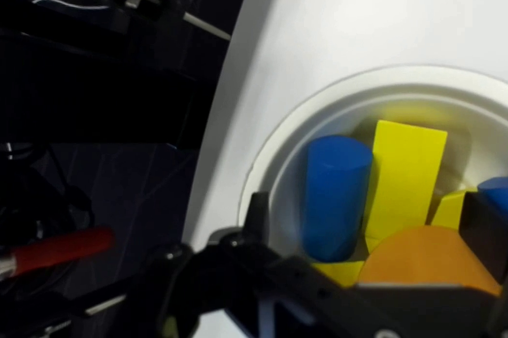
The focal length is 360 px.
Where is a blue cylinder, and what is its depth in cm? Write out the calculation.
Position in the image: (335, 201)
Endpoints: (328, 262), (341, 135)
Span in the image = √((341 - 328)² + (262 - 135)²) = 128 px
Actual span ≈ 6.2 cm
Distance = focal length × actual span / span in the image = 360 × 6.2 / 128 = 17.4 cm
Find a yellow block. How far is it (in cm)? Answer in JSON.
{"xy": [406, 177], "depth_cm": 16.6}
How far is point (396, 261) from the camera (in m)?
0.15
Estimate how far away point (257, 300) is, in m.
0.10
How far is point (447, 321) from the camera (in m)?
0.08
